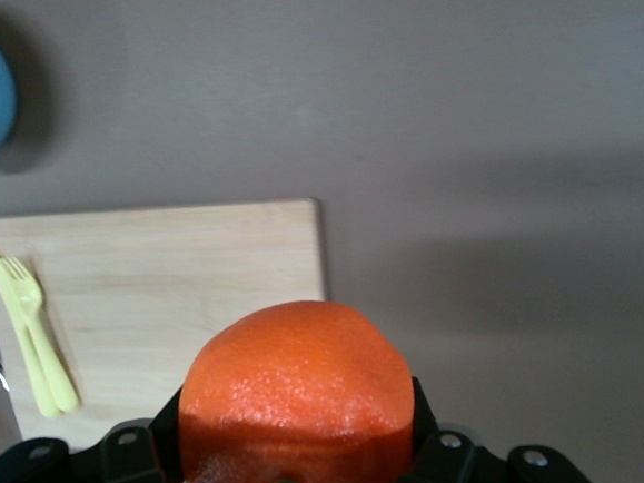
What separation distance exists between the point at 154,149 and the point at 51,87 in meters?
0.101

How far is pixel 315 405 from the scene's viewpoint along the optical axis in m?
0.113

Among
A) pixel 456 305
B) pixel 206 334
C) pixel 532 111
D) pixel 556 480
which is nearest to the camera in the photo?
pixel 556 480

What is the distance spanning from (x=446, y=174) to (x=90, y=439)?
427 millimetres

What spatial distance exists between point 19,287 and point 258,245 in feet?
0.764

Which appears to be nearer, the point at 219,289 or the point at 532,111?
the point at 532,111

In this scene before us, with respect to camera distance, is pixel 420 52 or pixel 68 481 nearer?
pixel 68 481

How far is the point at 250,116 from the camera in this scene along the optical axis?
336mm

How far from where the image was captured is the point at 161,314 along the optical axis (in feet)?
1.248

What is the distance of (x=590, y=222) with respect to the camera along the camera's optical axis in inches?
12.19

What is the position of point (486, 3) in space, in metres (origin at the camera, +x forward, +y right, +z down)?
(0.288, 0.111, -0.161)

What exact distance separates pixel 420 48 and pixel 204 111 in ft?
0.561

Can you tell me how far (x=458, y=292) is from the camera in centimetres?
34.0

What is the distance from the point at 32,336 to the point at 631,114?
1.711 feet

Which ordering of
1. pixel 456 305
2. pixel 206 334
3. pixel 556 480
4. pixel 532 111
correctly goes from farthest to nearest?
pixel 206 334 > pixel 456 305 > pixel 532 111 > pixel 556 480

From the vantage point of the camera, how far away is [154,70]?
0.341 metres

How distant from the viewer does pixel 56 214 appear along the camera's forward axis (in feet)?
1.274

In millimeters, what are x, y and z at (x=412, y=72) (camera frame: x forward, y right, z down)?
(308, 65, -121)

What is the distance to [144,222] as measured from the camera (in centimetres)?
36.2

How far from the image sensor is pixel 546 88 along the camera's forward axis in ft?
0.965

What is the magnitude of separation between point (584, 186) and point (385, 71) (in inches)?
6.52

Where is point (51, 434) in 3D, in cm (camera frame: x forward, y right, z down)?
(44.3, -27.8, 19.9)
